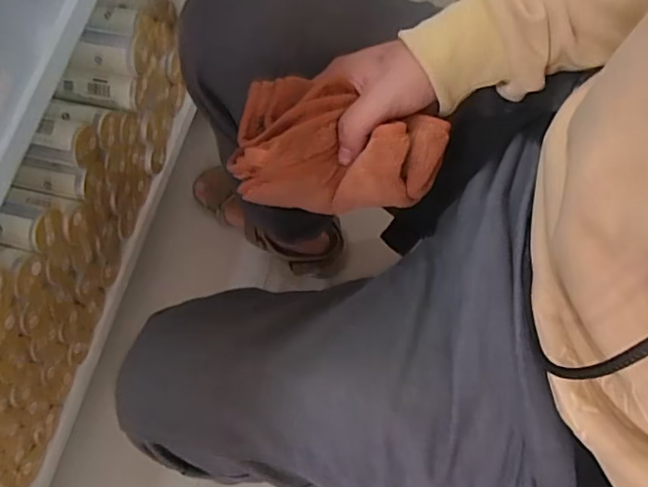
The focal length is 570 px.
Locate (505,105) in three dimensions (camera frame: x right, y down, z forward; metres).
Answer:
(0.135, -0.102, 0.416)

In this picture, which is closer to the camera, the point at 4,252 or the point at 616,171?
the point at 616,171

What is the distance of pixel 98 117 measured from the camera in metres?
0.638

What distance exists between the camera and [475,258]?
15.60 inches

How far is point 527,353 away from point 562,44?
208mm

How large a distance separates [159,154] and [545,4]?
57.0 cm

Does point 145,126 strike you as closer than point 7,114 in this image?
No

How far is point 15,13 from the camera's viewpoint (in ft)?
1.597

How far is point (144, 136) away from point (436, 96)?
1.549 ft

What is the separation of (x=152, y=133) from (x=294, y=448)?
50.7cm

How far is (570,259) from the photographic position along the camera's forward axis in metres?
0.307

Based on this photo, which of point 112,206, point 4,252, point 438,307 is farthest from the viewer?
point 112,206

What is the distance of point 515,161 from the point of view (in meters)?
0.410

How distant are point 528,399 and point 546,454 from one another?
3.7cm

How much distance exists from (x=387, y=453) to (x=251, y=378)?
10.7cm

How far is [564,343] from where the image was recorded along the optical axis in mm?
343

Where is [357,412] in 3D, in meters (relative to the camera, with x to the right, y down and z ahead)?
(0.023, 0.114, 0.381)

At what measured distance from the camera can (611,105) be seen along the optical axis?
268 mm

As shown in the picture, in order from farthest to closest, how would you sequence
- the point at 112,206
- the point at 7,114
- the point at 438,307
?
the point at 112,206 → the point at 7,114 → the point at 438,307

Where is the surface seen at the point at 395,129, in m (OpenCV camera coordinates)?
(0.046, -0.074, 0.365)

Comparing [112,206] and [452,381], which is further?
[112,206]

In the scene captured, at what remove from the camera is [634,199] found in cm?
26.4

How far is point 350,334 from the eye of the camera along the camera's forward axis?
0.410 m
